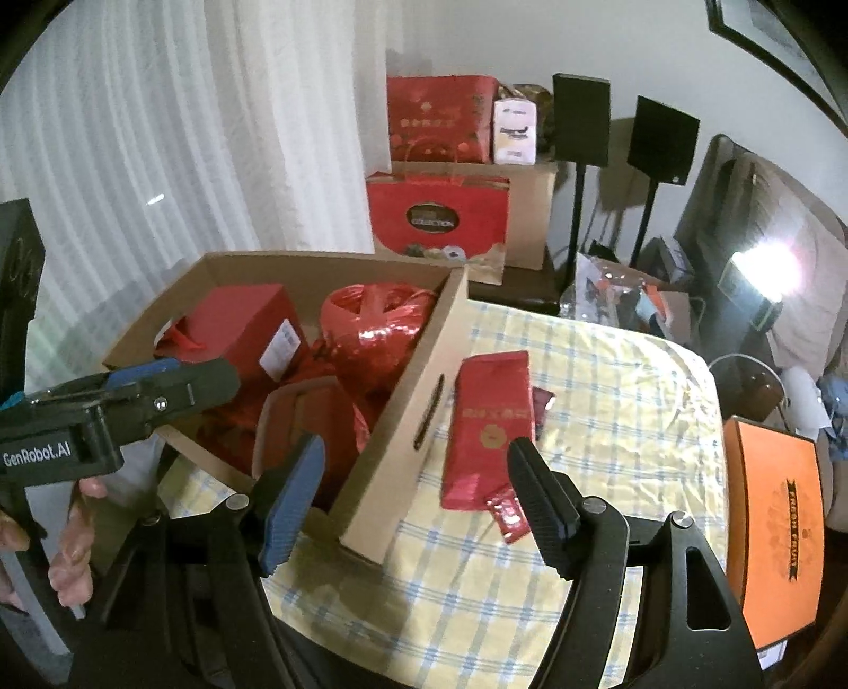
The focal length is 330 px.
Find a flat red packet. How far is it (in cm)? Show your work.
Position in the image: (491, 424)
Endpoints: (450, 425), (534, 437)
Span in pixels = sqrt((534 - 450)**2 + (437 - 425)**2) = 85 px
Actual span ~ 7.7 cm
Distance = focal length * actual span / span in pixels = 330 * 7.7 / 85 = 29.9 cm
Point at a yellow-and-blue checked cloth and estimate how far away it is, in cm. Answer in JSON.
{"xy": [610, 382], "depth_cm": 31.5}
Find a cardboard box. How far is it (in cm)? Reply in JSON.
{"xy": [408, 403], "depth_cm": 18.9}
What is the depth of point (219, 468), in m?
0.16
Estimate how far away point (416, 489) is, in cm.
25.8
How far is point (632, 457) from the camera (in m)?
0.25
